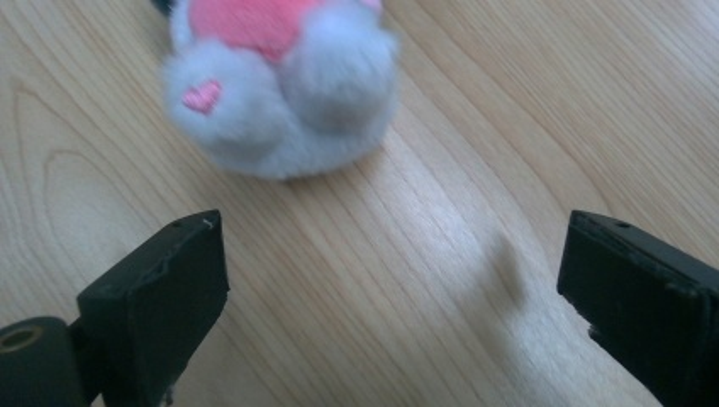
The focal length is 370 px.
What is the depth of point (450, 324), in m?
0.111
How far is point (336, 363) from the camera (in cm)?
10.8
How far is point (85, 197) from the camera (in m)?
0.118
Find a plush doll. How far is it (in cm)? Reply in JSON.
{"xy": [280, 68], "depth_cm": 7.7}
